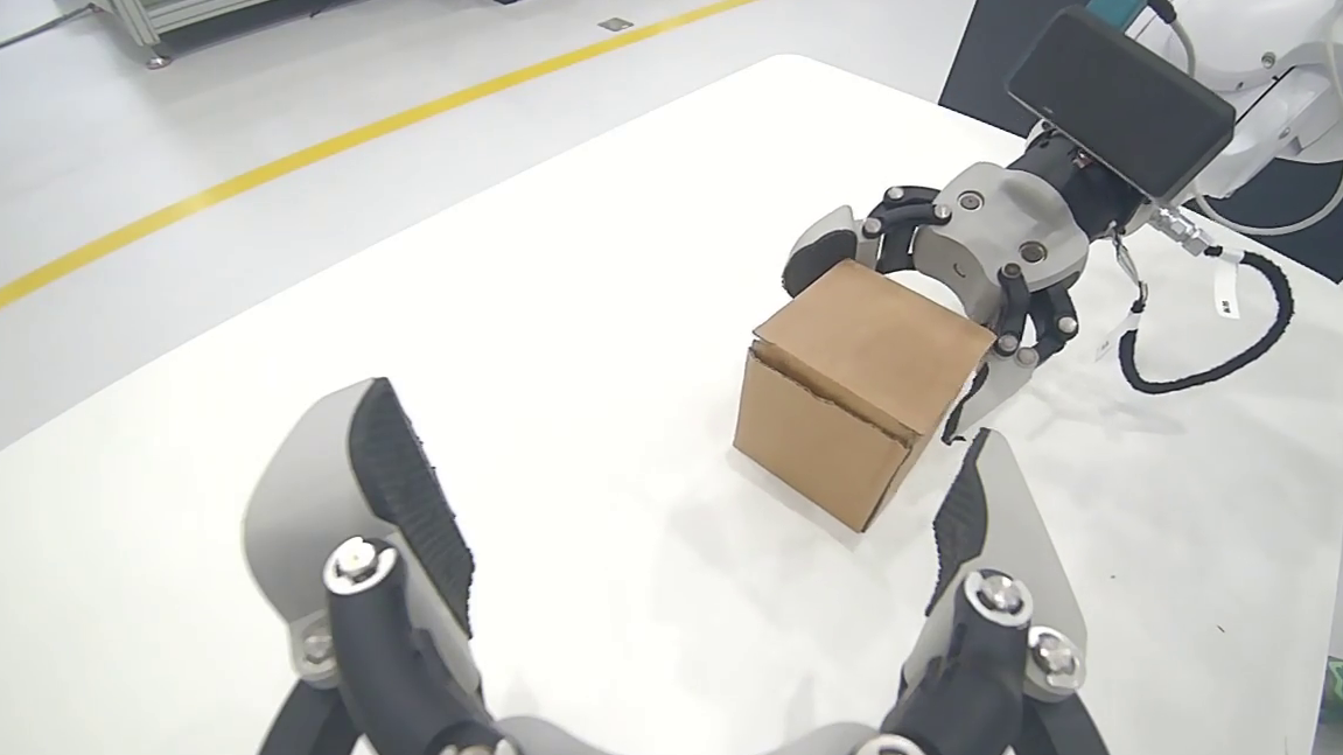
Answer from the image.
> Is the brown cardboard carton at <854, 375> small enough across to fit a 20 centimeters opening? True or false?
True
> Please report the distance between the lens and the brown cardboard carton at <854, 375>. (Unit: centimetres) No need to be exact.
23 centimeters
